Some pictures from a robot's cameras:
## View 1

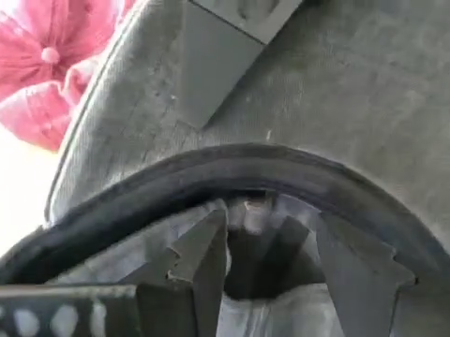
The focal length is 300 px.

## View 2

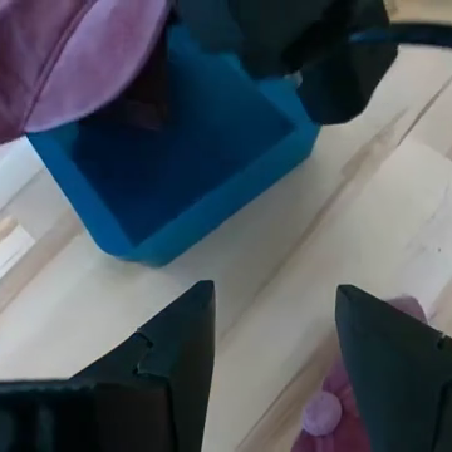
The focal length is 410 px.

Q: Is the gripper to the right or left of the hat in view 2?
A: Right
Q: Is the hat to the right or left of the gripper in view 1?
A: Left
